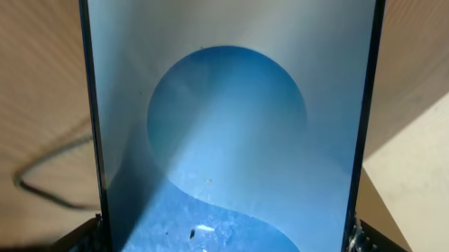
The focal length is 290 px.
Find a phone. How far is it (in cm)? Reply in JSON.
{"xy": [231, 51], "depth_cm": 7.2}
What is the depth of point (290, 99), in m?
0.075
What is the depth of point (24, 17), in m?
0.119
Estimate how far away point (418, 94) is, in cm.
44.1
